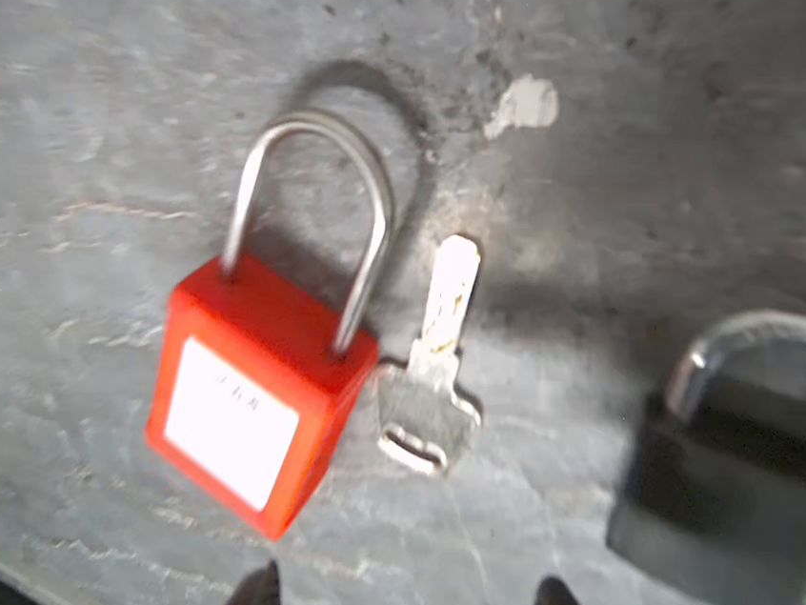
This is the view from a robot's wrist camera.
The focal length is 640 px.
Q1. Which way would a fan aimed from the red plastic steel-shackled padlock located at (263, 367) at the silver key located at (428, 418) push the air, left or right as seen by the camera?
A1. Right

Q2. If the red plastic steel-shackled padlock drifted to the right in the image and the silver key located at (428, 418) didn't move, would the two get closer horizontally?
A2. Yes

